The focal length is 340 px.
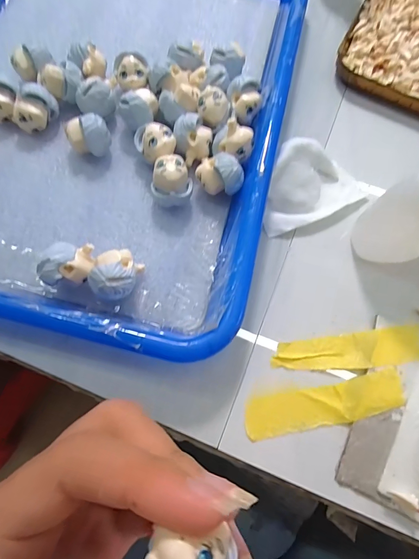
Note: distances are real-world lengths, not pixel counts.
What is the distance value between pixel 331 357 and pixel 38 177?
20.4 centimetres

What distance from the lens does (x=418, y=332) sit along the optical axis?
0.194 metres

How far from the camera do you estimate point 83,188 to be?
209 mm

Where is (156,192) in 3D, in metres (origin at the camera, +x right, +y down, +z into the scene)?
(-0.031, -0.051, 0.202)

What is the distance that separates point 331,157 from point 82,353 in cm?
20.7

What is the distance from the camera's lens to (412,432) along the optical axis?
0.174 metres

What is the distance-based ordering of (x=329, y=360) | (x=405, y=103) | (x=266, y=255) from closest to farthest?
(x=329, y=360) → (x=266, y=255) → (x=405, y=103)

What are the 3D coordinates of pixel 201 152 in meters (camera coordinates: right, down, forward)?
(-0.005, -0.078, 0.211)

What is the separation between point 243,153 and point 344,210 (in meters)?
0.074

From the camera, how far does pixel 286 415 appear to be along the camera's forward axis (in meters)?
0.179

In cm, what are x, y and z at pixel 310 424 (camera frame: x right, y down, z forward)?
(5.3, 7.5, 17.8)

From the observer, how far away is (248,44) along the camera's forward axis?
0.261 meters

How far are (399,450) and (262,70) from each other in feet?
0.851

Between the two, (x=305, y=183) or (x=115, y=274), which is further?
(x=305, y=183)

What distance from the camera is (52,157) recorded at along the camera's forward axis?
0.217 meters

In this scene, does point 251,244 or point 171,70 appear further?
point 171,70

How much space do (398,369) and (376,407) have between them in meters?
0.025

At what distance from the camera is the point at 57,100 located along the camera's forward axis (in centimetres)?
22.1

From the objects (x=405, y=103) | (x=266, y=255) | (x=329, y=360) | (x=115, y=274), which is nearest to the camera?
(x=115, y=274)

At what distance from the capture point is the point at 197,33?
263mm

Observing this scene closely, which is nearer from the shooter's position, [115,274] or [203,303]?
[115,274]

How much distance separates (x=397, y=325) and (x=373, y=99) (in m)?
0.176

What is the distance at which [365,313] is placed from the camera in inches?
7.79
